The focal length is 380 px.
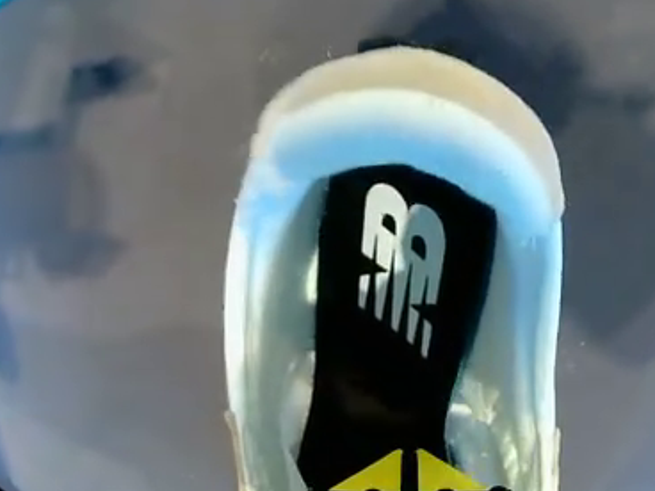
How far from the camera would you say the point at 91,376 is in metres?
0.219

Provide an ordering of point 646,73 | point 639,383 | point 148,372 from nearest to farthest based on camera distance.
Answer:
1. point 646,73
2. point 639,383
3. point 148,372

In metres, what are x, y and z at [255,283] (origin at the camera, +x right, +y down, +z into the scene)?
(-0.018, 0.009, 0.092)

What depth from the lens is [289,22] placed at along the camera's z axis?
152 mm

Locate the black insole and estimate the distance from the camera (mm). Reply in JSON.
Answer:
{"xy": [396, 287], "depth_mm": 123}

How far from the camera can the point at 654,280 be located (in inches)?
5.51

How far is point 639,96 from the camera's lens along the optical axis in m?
0.125

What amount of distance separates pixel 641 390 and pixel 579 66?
18.7 cm

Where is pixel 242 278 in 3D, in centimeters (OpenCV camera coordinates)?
(-2.1, 0.7, 8.9)

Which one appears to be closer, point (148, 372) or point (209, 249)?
point (209, 249)

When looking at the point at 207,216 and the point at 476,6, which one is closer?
the point at 476,6

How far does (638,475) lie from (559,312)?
17.0 centimetres

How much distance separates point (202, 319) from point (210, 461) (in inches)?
4.18

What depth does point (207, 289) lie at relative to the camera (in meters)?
0.185

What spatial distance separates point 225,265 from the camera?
0.593ft

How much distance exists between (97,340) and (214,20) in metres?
0.197

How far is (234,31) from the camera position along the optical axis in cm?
15.7

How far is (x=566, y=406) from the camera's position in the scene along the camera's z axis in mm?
162
